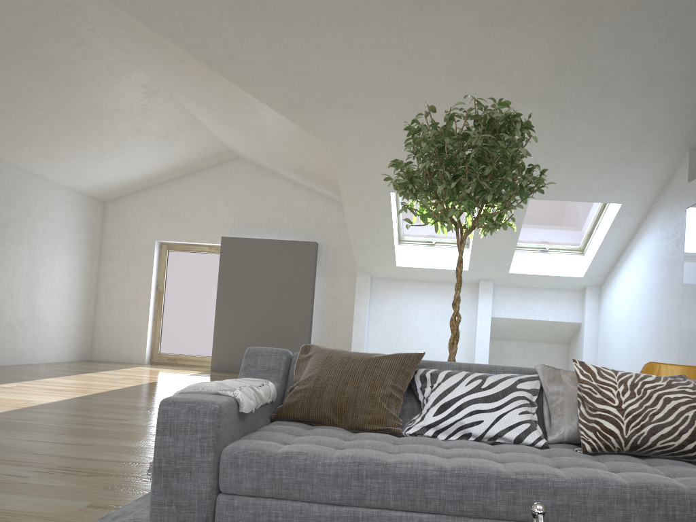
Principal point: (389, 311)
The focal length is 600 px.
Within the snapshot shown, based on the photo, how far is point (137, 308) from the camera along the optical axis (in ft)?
34.3

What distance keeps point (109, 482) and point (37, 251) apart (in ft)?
24.3

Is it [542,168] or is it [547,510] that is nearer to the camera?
[547,510]

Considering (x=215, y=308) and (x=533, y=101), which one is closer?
(x=533, y=101)

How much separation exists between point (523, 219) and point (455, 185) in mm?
4830

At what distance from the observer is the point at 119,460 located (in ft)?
10.8

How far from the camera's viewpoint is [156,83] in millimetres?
7424

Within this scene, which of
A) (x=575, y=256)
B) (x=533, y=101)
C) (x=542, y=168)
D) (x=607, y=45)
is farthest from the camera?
(x=575, y=256)

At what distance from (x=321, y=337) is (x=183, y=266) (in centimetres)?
281

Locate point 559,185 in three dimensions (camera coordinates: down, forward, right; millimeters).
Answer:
(-1405, 6771, 1900)

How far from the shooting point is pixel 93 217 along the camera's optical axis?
1028 centimetres

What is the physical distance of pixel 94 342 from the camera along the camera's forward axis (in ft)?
34.4

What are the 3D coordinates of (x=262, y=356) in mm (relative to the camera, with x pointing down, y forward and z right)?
(202, 2678, -564)

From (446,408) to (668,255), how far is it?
5028mm

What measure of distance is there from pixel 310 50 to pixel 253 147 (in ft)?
12.2

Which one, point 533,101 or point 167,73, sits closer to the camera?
point 533,101

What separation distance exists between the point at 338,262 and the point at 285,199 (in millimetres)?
1425

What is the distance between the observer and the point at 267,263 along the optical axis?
32.7 feet

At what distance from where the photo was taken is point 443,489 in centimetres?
179

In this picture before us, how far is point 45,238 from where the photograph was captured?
29.8ft

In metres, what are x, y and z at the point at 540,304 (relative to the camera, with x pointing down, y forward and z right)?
(-0.10, 9.07, 2.26)

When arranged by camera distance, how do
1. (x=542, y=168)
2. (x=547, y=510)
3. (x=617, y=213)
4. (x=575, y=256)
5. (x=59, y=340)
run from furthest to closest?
(x=59, y=340)
(x=575, y=256)
(x=617, y=213)
(x=542, y=168)
(x=547, y=510)

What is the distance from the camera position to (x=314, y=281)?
9996 millimetres
